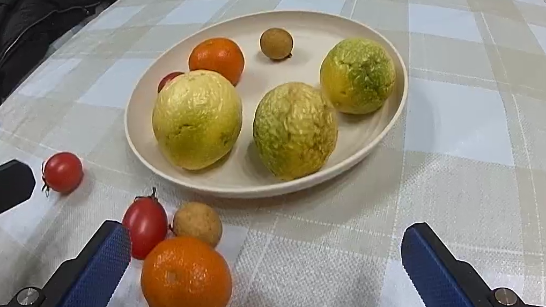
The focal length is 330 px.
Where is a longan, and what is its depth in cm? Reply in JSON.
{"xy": [197, 223], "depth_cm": 16.0}
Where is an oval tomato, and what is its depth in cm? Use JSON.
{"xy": [145, 225], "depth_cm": 16.1}
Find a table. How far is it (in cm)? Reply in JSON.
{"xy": [518, 140], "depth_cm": 18.4}
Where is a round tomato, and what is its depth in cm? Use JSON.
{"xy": [63, 173], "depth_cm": 20.6}
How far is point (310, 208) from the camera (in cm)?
18.3
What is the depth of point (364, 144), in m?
0.201
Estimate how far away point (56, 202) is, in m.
0.215
